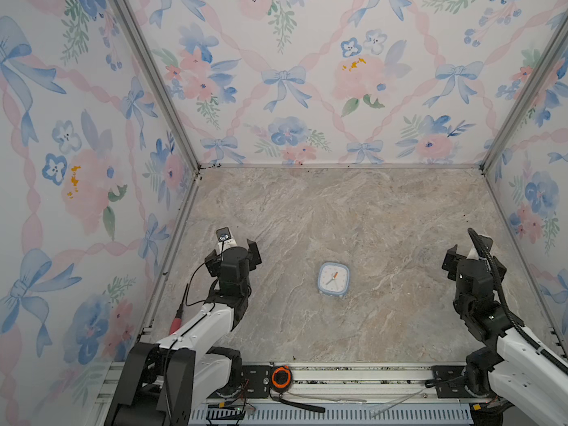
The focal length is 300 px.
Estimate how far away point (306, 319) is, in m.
0.860
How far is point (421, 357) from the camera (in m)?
0.799
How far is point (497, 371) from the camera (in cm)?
63.7
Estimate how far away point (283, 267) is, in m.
0.959
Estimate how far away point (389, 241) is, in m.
1.025
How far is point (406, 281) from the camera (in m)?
0.932
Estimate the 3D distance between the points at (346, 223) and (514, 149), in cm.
67.2
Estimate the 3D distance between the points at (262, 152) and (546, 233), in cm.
102.3
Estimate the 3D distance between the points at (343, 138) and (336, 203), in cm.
25.7
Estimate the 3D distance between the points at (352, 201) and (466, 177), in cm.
47.4
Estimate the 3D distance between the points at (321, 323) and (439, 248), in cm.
45.5
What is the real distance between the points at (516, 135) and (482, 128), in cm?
11.6
